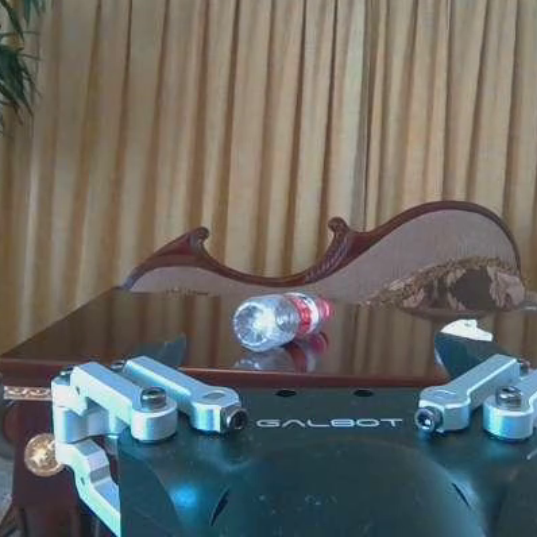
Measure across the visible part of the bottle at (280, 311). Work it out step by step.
Physical size: about 5.8 cm
Edges: (276, 294), (288, 341)
Size in the image = sqrt((288 - 276)^2 + (341 - 294)^2) = 49 px
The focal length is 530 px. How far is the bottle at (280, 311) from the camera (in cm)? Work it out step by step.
Depth = focal length * physical size / size in the image = 530 * 5.8 / 49 = 62.7 cm
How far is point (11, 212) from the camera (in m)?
2.609
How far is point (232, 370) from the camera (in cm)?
56.0
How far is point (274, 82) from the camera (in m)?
2.735
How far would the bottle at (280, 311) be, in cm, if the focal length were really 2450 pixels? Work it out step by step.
Depth = focal length * physical size / size in the image = 2450 * 5.8 / 49 = 290.0 cm
